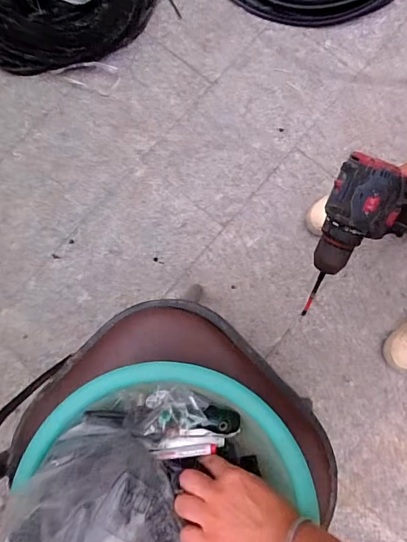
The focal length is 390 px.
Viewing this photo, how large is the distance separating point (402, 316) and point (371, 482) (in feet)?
1.297

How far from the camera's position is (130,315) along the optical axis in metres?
0.567

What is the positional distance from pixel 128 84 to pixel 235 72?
12.01 inches

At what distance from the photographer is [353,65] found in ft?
3.462

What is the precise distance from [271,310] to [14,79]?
3.196 ft

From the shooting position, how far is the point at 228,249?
3.292 feet

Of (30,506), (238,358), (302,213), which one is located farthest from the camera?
(302,213)

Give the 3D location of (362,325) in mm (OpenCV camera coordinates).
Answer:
(400, 136, 961)

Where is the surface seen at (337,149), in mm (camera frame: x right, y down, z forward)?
(362, -329, 1009)

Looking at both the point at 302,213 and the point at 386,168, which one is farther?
the point at 302,213

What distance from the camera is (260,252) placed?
0.999m

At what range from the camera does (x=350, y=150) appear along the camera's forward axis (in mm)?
1008

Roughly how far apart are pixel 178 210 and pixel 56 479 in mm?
739

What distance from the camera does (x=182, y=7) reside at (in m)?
1.112

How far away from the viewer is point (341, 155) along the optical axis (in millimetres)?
1006

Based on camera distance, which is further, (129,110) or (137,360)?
(129,110)

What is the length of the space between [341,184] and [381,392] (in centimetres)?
71.8

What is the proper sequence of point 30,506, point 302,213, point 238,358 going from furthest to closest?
point 302,213 → point 238,358 → point 30,506

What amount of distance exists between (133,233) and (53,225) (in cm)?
21.5

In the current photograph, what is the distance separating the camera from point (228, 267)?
0.996m

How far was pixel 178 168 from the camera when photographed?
1045 millimetres

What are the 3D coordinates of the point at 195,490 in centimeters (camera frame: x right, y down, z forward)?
(-0.8, 22.8, 41.9)
